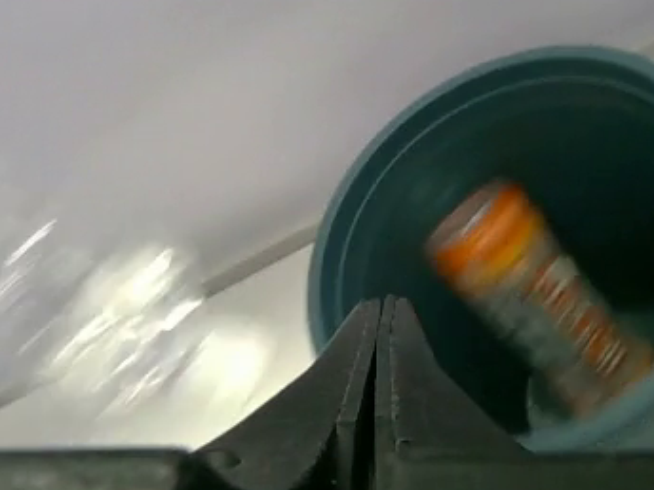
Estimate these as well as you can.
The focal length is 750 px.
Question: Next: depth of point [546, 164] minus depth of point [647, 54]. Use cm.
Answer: -21.6

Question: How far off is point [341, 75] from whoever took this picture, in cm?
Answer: 68.2

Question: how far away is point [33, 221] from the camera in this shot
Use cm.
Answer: 78.2

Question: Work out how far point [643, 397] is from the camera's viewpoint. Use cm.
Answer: 28.2

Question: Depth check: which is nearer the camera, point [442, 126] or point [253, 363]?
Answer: point [442, 126]

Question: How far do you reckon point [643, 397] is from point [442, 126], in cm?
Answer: 21.6

